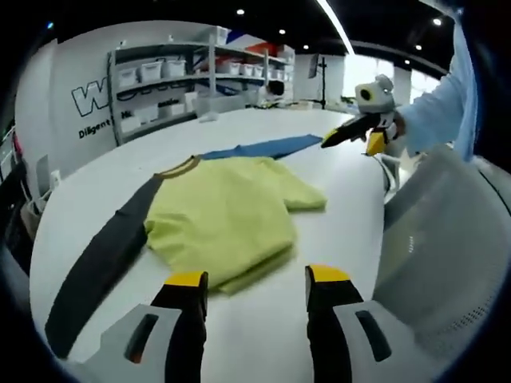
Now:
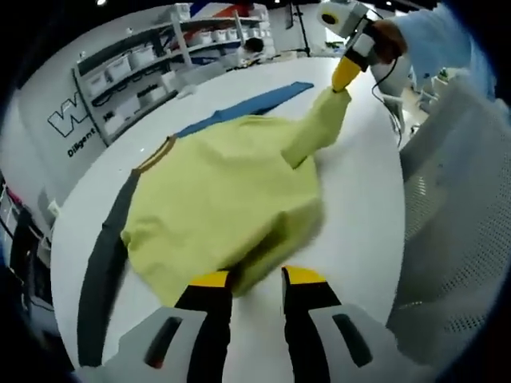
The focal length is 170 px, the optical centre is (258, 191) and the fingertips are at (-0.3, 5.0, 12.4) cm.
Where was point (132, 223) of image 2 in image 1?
[155, 217]
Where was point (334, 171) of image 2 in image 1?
[330, 215]
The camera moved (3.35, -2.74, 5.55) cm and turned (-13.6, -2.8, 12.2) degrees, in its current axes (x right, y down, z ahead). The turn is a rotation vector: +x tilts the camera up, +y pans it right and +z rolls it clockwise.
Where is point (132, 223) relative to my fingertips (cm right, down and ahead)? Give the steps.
Same point in image 1: (155, 217)
Lens distortion: too large to triangulate
Estimated depth ≈ 19.0 cm
Right of the camera ≈ -17.9 cm
Down from the camera ≈ 4.6 cm
Offset = (right, down, depth) - fingertips = (-17.9, 4.6, 19.0) - (-0.3, 5.0, 12.4) = (-17.6, -0.4, 6.6) cm
Is that point where the fingertips would close? no
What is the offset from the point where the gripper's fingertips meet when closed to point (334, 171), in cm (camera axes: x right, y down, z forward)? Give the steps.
Same point in image 1: (330, 215)
Lens distortion: too large to triangulate
Estimated depth ≈ 18.7 cm
Right of the camera ≈ 9.1 cm
Down from the camera ≈ -2.4 cm
Offset = (right, down, depth) - fingertips = (9.1, -2.4, 18.7) - (-0.3, 5.0, 12.4) = (9.4, -7.4, 6.3) cm
Is that point where the fingertips would close? no
